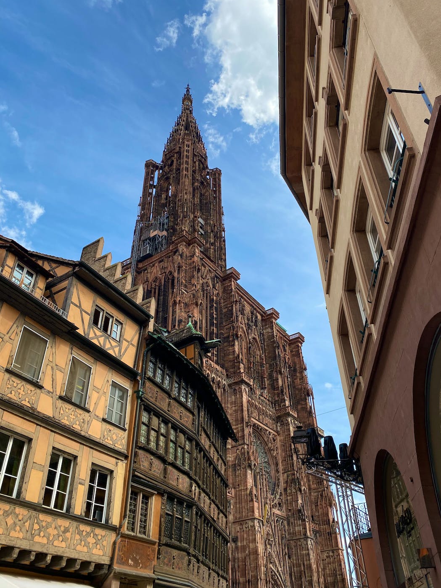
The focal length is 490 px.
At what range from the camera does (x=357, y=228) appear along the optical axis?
10276mm

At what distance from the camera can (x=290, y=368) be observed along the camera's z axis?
57.0 metres

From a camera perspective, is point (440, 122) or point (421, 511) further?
point (421, 511)

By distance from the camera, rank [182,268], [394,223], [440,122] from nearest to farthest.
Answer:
[440,122], [394,223], [182,268]

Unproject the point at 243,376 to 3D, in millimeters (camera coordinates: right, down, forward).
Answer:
(2074, 7420, 43621)

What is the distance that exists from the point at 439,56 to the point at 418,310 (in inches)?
127

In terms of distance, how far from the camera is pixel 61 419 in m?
11.1

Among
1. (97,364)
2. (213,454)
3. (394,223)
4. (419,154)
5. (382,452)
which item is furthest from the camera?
(213,454)

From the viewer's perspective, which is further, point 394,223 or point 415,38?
point 394,223

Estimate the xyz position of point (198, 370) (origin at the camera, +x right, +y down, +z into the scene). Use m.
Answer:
(-0.82, 2.85, 18.17)

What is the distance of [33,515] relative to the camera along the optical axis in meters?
9.58

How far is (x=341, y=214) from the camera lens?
1151 cm

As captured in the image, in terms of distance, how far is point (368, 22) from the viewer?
25.7ft

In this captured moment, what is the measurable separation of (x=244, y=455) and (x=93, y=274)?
28332 millimetres

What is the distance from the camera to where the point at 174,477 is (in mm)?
14971

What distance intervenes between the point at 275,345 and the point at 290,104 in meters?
41.5

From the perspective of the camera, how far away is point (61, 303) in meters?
12.6

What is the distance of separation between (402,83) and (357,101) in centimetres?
254

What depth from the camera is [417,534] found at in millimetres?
8711

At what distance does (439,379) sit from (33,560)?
8162mm

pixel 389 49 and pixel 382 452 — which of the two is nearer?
pixel 389 49

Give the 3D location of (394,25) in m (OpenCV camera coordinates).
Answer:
(2.39, -3.68, 6.72)

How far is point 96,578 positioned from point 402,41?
1192 cm
